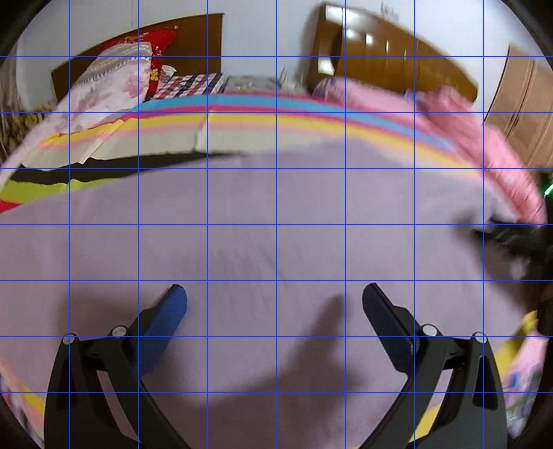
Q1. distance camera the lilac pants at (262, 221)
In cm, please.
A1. 16.3 centimetres.

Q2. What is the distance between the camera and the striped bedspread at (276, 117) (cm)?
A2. 31.6 centimetres.

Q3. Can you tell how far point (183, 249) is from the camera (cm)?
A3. 13.9 centimetres.

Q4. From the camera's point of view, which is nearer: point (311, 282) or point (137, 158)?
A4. Point (311, 282).

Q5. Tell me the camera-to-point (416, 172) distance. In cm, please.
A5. 25.1 centimetres.

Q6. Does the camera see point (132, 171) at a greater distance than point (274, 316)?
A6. Yes.

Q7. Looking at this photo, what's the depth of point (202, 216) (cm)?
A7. 15.8 centimetres.

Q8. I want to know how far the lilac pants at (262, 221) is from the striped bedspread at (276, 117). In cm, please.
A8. 23.3 centimetres.

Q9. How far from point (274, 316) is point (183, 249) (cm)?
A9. 7.7 centimetres.

